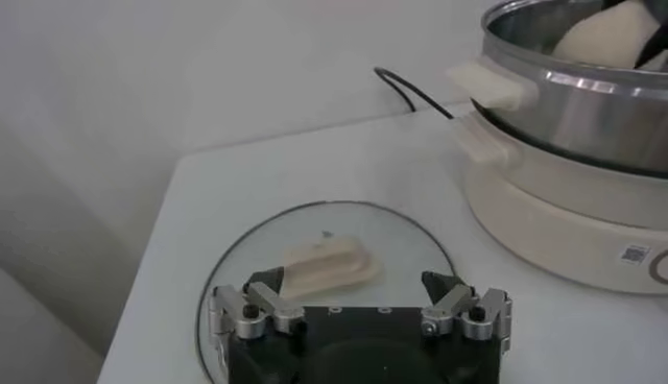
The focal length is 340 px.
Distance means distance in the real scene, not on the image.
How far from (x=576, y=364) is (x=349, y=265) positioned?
0.21m

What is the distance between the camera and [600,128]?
0.26 meters

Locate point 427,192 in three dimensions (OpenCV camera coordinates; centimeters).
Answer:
(13.0, -0.1, 48.6)

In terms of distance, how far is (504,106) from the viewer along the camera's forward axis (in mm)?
290

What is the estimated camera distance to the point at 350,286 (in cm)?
36.9

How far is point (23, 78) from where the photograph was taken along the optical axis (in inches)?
20.25

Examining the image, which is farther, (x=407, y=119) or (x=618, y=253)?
(x=407, y=119)

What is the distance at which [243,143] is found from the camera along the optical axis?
642mm

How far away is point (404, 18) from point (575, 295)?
0.47 m

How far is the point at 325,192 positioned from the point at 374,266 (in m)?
0.17

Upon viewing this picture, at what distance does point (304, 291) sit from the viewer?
13.61 inches

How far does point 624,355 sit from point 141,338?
0.46 meters

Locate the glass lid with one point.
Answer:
[329, 263]

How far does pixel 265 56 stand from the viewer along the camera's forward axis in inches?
22.25

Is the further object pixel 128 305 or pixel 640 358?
pixel 128 305

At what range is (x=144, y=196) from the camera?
666 mm

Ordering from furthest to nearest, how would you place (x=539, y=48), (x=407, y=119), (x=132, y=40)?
(x=407, y=119)
(x=132, y=40)
(x=539, y=48)

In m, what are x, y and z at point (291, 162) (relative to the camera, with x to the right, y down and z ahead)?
(-0.074, -0.052, 0.575)
